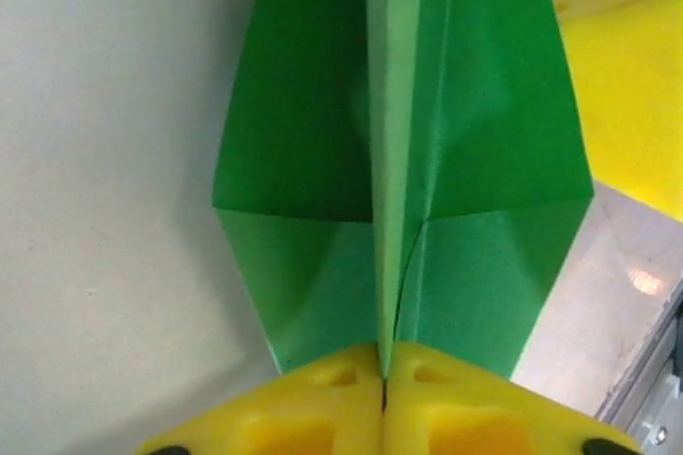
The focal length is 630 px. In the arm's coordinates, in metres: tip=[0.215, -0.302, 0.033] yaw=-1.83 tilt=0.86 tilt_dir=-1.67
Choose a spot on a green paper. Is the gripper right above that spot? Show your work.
Green paper: at (455, 237)
Spot straight below the gripper: (343, 351)
Gap right in the picture ≈ 0.017 m
Gap up in the picture ≈ 0.017 m
Picture right, in the arm's axes = (cos(yaw), sin(yaw)) = (cos(-1.83), sin(-1.83)) = (-0.256, -0.967)
Picture up, in the arm's axes = (-sin(yaw), cos(yaw)) = (0.967, -0.256)
Move = gap right × picture right + gap up × picture up = 0.017 × (-0.256, -0.967) + 0.017 × (0.967, -0.256) = (0.012, -0.021) m
New position = tip + move = (0.215, -0.302) + (0.012, -0.021) = (0.227, -0.323) m
Distance to move = √(0.012² + (-0.021)²) = 0.024 m
Lined up (within 0.02 m)? 0.024 ≥ 0.02, so no
